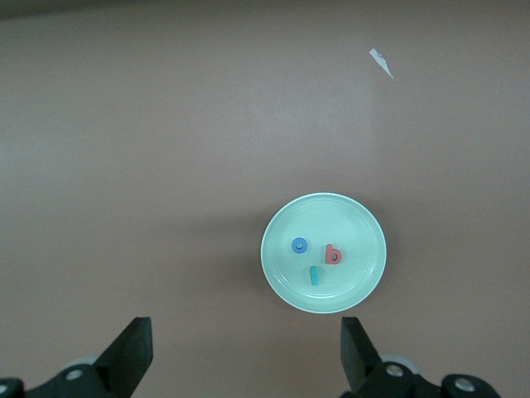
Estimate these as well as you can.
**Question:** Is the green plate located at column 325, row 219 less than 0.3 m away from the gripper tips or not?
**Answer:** no

